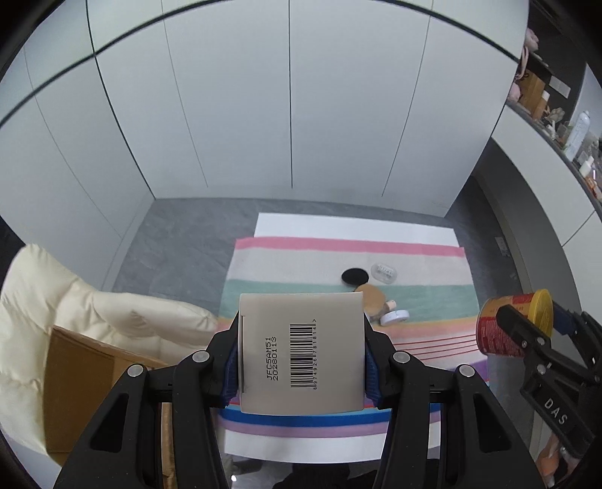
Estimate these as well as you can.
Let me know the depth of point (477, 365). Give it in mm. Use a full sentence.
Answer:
From the viewpoint of this photo, point (477, 365) is 358 mm away.
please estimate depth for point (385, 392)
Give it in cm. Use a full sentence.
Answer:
The range from the camera to point (385, 392) is 6.3 cm.
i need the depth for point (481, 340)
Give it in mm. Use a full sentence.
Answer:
From the viewpoint of this photo, point (481, 340) is 143 mm away.
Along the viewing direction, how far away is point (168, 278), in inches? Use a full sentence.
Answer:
Measured from the camera, point (168, 278) is 38.5 in away.
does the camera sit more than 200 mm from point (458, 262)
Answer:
Yep
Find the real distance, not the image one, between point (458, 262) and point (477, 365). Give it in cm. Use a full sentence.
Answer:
As the crow flies, point (458, 262) to point (477, 365) is 26.9 cm.
